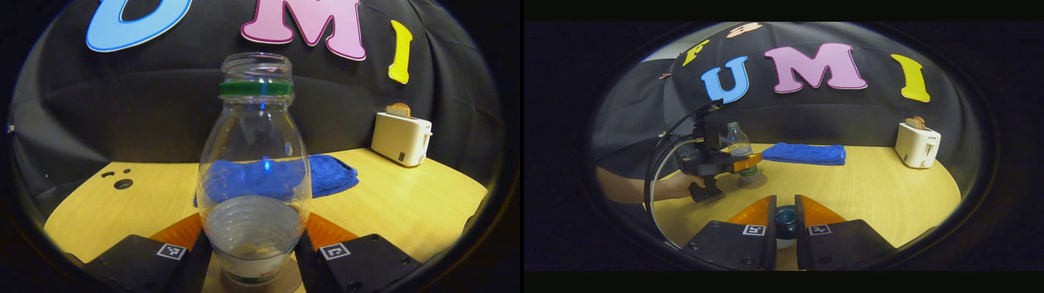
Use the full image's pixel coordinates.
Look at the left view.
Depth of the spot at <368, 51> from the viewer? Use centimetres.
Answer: around 31.8 centimetres
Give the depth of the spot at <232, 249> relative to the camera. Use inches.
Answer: around 3.0 inches
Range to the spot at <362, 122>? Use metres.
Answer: around 0.446 metres
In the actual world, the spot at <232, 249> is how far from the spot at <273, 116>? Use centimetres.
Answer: around 8.5 centimetres
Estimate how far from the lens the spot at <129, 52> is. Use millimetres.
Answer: around 199 millimetres
